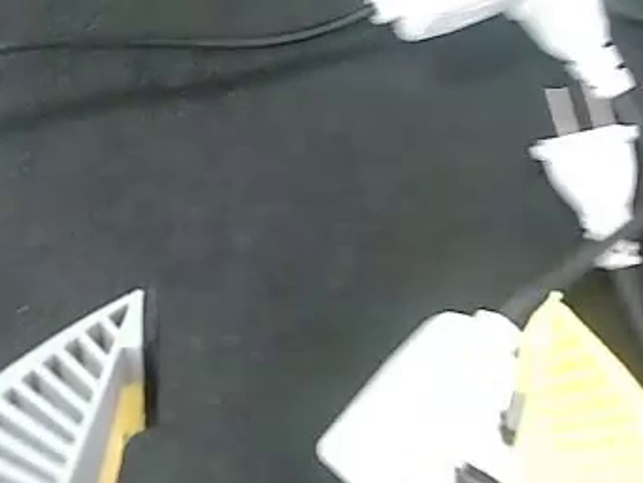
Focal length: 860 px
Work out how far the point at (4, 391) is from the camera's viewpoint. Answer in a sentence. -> Its depth is about 9.9 cm.
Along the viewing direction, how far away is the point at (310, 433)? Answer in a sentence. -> I'd estimate 22.4 cm.
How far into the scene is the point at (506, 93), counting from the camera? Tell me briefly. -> Around 25.6 cm.
